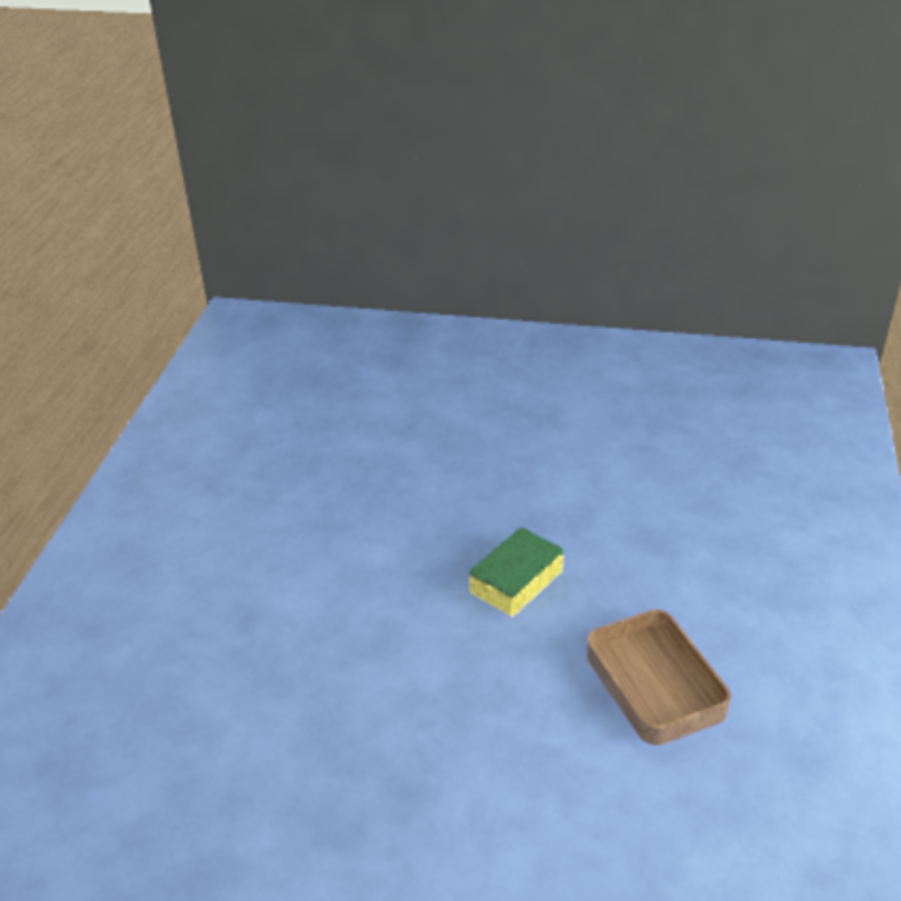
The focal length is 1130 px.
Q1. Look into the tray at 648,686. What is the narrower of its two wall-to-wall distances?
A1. 8 cm

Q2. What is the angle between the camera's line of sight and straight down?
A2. 52°

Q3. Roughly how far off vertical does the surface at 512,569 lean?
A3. 90°

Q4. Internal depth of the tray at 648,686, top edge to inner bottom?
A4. 2 cm

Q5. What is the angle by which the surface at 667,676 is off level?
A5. 0°

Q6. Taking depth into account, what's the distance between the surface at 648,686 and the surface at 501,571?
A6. 19 cm

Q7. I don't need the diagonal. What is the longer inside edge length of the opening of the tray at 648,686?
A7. 12 cm

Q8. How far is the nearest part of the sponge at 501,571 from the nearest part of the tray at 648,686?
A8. 8 cm

